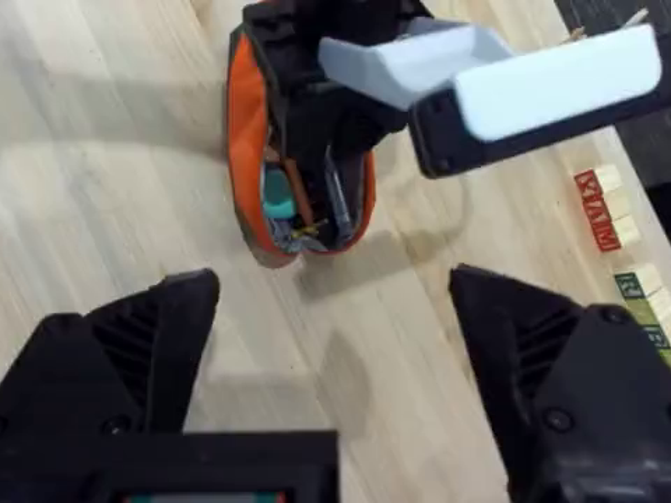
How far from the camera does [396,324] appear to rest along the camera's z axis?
48.5 centimetres

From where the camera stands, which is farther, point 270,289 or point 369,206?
point 270,289

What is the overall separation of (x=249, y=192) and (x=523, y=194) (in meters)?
0.318

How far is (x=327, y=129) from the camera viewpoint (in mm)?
309

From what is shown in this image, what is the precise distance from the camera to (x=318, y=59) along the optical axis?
272 mm

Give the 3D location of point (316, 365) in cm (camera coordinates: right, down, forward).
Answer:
(-1.7, 10.2, 45.7)

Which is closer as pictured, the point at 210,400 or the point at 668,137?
the point at 210,400

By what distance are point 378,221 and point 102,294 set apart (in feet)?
0.825

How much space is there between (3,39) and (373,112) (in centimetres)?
33.3

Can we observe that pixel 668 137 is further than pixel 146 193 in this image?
Yes

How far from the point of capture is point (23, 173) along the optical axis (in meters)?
0.406

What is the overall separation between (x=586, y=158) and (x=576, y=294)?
157 mm

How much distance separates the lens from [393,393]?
47.5 cm

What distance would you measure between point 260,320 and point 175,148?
0.552 feet

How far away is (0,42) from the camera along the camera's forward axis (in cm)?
41.3

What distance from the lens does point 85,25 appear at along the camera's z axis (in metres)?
0.435

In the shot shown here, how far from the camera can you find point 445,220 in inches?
20.32

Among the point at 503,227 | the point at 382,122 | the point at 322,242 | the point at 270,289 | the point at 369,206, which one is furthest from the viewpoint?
the point at 503,227

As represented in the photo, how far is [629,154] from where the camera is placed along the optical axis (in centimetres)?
176.0

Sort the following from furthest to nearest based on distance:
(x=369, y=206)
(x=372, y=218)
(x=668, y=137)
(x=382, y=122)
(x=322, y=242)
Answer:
(x=668, y=137), (x=372, y=218), (x=322, y=242), (x=369, y=206), (x=382, y=122)

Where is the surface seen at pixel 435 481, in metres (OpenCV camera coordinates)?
(0.092, 0.213, 0.476)

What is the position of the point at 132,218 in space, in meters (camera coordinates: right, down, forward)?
(-0.170, -0.028, 0.426)

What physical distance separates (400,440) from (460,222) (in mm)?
220
